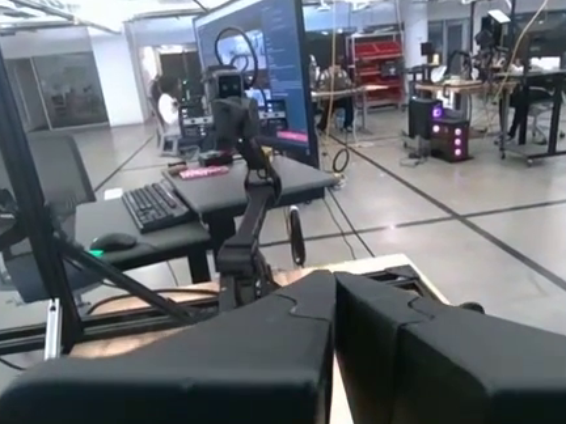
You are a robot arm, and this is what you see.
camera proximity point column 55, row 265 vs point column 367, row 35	Point column 55, row 265.
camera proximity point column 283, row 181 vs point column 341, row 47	Point column 283, row 181.
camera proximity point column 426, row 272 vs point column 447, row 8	Point column 426, row 272.
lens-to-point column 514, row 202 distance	3.61 meters.
